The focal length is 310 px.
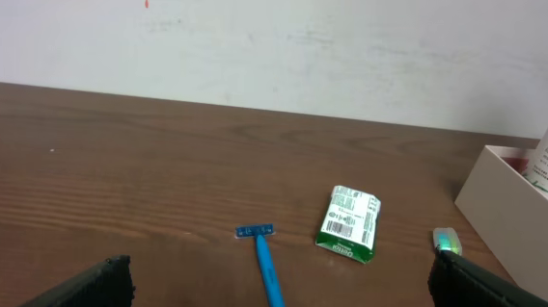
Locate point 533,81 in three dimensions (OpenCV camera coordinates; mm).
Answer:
(498, -139, 595)

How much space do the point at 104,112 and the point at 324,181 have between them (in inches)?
15.49

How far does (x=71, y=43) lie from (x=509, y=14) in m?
0.77

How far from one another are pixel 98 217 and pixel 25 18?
0.44 metres

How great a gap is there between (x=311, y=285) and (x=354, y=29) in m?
0.44

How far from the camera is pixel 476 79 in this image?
1.947 feet

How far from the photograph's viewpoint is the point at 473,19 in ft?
1.76

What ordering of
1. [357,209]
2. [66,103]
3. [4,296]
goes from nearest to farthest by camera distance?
[4,296]
[357,209]
[66,103]

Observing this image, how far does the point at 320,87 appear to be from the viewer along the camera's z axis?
23.65 inches

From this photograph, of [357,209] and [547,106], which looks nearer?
[357,209]

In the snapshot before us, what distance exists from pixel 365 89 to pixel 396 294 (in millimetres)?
412

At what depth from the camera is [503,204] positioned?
335 mm

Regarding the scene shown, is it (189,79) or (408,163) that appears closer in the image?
(408,163)

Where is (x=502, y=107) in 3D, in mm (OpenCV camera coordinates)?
(459, -93, 623)

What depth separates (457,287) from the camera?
0.261 ft

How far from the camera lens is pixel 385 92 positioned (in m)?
0.61

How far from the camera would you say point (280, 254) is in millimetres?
314

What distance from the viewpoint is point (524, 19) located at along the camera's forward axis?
0.54 metres

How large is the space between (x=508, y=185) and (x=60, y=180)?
1.673ft

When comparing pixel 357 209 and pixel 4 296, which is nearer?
pixel 4 296

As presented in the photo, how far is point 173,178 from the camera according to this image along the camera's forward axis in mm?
403

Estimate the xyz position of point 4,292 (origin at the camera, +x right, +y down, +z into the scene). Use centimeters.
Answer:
(-21.7, 11.2, 25.0)

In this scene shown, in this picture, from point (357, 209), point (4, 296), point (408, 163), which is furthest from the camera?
point (408, 163)
